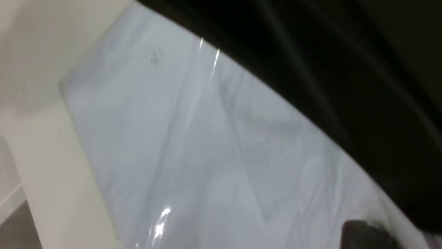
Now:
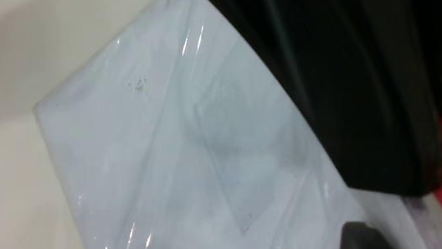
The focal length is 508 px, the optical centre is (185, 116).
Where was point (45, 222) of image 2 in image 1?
[102, 192]
